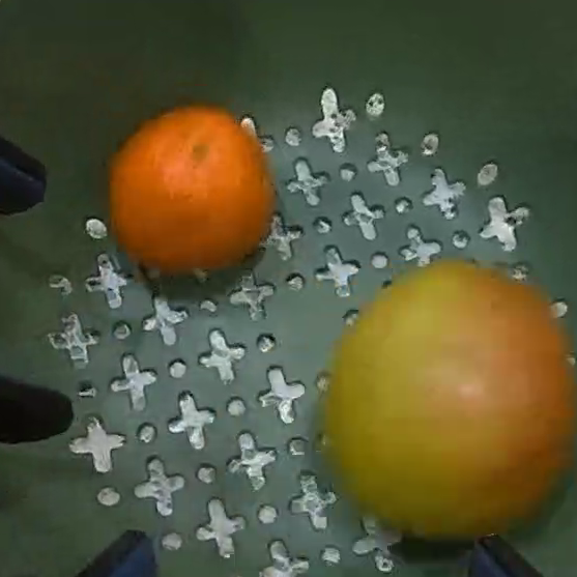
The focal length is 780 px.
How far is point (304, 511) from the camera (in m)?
0.217
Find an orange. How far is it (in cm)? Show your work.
Pixel: (190, 188)
Edge pixels: (110, 196), (271, 181)
Span in pixels = √((271 − 110)² + (196 − 181)²) = 162 px
True span ≈ 4.5 cm
Distance from the camera = focal length × true span / span in pixels = 780 × 4.5 / 162 = 21.7 cm
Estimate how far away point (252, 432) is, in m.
0.222
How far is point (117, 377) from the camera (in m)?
0.224
